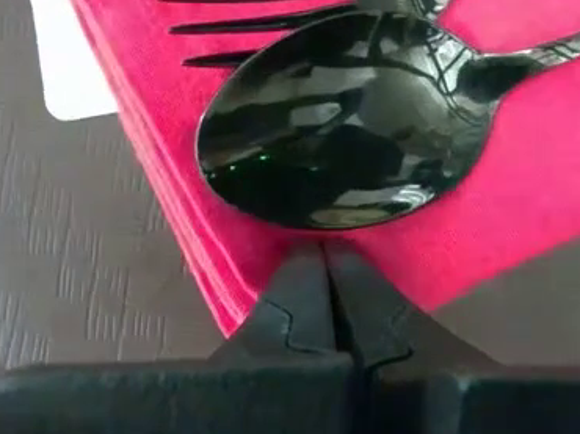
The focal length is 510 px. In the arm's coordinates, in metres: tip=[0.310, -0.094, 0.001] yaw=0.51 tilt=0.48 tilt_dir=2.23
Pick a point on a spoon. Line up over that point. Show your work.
Spoon: at (345, 132)
Spot straight below the gripper: (330, 263)
Error right in the image ≈ 0.003 m
Error up in the image ≈ 0.028 m
Image right, in the arm's axes = (cos(yaw), sin(yaw)) = (cos(0.51), sin(0.51)) = (0.873, 0.488)
Image up, in the arm's axes = (-sin(yaw), cos(yaw)) = (-0.488, 0.873)
Move = error right · image right + error up · image up = 0.003 · (0.873, 0.488) + 0.028 · (-0.488, 0.873) = (-0.011, 0.026) m
Goal = tip + move = (0.310, -0.094) + (-0.011, 0.026) = (0.299, -0.068) m
Distance to move = √((-0.011)² + 0.026²) = 0.028 m
Lined up before moving (within 0.02 m)? 0.028 ≥ 0.02, so no
